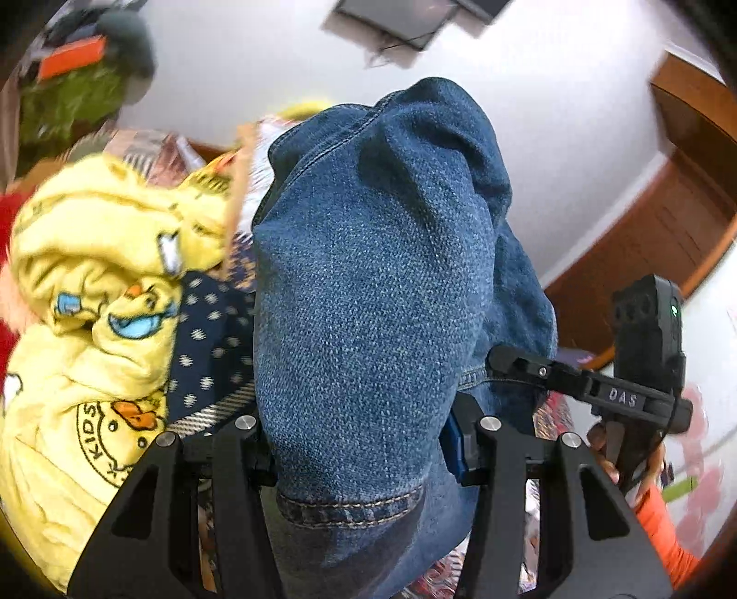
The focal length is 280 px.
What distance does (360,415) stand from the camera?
7.2 centimetres

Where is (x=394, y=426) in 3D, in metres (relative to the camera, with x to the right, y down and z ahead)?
(0.007, 0.036, 0.072)

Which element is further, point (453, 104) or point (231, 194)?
point (231, 194)

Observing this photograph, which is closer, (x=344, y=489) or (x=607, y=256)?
(x=344, y=489)

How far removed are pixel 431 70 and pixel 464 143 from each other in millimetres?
1253

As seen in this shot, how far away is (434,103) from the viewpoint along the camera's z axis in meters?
0.092

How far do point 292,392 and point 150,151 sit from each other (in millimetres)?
760

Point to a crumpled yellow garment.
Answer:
[91, 332]

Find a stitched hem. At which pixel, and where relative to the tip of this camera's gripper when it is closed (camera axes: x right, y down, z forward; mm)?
(349, 505), offset (-5, 26, -64)

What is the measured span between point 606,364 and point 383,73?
1.701 meters

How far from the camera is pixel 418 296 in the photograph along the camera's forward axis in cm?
7.9

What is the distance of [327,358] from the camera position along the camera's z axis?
0.250 feet

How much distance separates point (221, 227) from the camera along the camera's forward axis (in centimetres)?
32.3

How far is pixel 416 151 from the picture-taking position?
0.090m

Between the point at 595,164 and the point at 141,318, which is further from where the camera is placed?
the point at 595,164

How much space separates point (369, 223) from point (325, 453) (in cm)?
7.2

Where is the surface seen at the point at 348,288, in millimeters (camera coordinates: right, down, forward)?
(-6, -2, 83)

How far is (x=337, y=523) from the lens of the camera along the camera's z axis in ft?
0.212

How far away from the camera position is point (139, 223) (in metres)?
0.204
